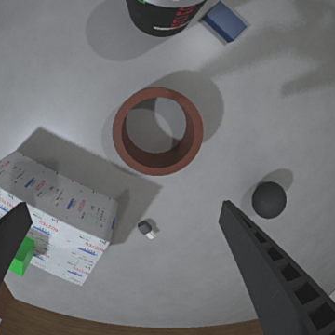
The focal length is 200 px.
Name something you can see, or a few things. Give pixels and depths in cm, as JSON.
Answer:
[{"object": "box", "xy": [54, 212], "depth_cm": 19.6}, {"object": "block", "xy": [22, 257], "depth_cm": 17.4}, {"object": "plug", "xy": [146, 229], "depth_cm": 29.6}, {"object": "ball", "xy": [269, 200], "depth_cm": 25.5}]

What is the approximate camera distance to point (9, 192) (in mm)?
174

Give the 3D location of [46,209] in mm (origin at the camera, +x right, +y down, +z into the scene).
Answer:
(-135, 48, 191)

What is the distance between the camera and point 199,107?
0.795 ft

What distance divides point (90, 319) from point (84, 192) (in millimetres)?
503

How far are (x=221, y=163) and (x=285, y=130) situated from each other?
11.6 centimetres

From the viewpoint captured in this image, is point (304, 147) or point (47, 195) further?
point (304, 147)

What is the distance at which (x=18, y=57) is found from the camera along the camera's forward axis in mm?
184

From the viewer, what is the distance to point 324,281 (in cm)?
54.1

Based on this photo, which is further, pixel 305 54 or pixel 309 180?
pixel 309 180

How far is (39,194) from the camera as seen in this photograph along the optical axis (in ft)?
0.668

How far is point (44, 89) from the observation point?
0.209 meters

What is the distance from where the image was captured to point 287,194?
316 mm

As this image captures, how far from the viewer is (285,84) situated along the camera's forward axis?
237 mm

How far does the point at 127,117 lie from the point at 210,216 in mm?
200

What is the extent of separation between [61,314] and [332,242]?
84.9 centimetres

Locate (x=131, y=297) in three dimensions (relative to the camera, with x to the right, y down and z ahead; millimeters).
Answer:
(-77, 312, 405)
